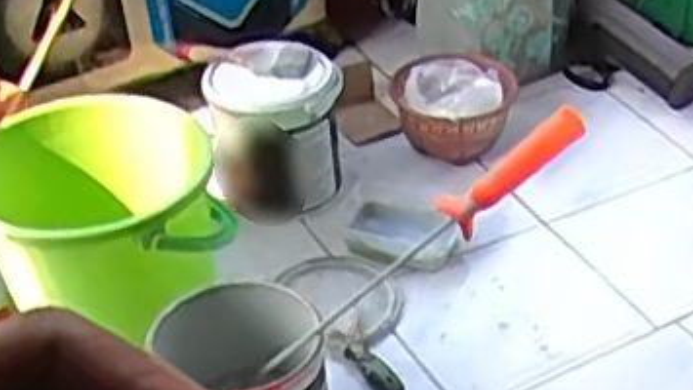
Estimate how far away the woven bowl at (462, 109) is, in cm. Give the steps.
Opposite edges: (389, 92), (518, 92)
Real span ≈ 20.2 cm
Span in the image = 518 − 389 = 129 px
Focal length ≈ 1100 px
Distance from the camera = focal length × real span / span in the image = 1100 × 20.2 / 129 = 172.2 cm
